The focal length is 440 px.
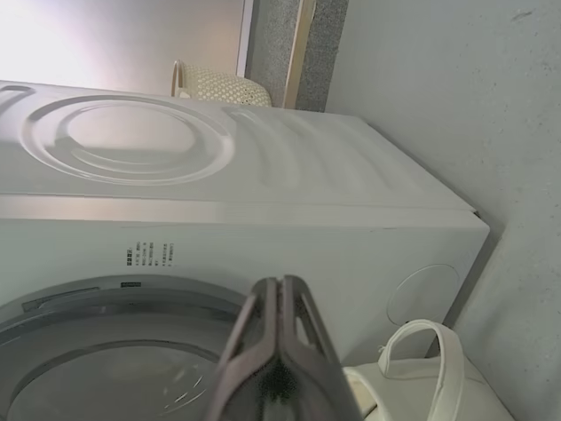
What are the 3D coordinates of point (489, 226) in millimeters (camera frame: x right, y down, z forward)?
(284, 23, 594)

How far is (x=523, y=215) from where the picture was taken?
0.569 m

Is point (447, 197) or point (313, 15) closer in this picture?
point (447, 197)

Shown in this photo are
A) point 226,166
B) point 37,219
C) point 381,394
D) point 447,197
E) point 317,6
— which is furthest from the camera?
point 317,6

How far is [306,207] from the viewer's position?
52.2 centimetres

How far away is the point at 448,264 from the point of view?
60.4cm

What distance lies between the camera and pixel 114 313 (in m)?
0.442

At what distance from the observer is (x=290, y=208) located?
51.3 cm

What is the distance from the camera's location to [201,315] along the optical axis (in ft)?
1.562

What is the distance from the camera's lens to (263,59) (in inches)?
49.09

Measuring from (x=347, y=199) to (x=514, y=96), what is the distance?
274 mm

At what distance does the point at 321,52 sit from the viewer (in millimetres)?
1102

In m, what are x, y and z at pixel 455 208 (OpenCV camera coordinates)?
(0.247, -0.003, 0.618)

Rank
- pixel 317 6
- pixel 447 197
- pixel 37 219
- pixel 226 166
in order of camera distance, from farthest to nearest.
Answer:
1. pixel 317 6
2. pixel 447 197
3. pixel 226 166
4. pixel 37 219

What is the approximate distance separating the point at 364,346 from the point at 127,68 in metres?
1.072

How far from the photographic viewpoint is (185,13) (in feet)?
4.185

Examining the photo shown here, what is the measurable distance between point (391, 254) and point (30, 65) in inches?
45.56

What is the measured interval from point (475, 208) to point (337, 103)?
0.546 m

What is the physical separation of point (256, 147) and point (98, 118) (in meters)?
0.224

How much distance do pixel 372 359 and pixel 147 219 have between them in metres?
0.412

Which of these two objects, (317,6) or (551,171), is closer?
(551,171)

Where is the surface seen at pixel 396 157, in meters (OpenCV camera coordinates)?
(0.199, -0.091, 0.761)

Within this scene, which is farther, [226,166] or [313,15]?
[313,15]
